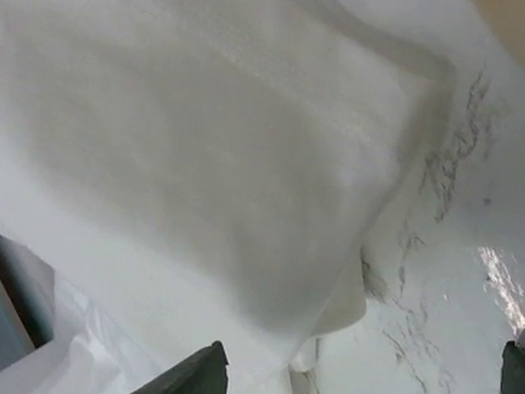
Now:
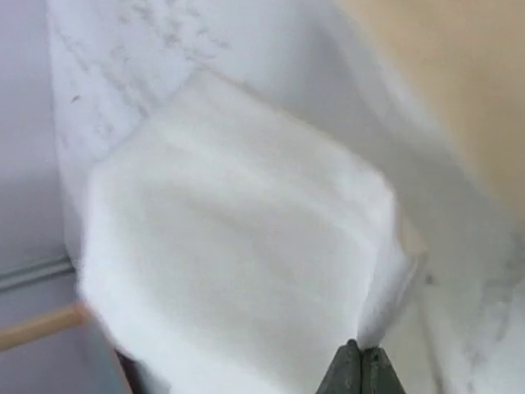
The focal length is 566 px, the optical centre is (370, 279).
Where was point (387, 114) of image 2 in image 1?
out of view
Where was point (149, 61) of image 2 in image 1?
out of view
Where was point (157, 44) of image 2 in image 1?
out of view
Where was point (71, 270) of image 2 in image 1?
out of view
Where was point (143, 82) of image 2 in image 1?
out of view
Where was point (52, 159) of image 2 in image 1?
out of view
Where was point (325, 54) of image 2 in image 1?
out of view
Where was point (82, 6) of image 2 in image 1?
out of view
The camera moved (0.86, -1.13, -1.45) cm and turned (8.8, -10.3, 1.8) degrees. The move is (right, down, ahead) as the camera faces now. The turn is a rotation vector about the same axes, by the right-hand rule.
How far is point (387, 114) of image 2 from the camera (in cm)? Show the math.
Match in image 1: out of view, so can't triangulate
Depth ≈ 17.1 cm
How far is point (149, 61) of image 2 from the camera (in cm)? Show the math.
Match in image 1: out of view, so can't triangulate
Depth ≈ 32.1 cm
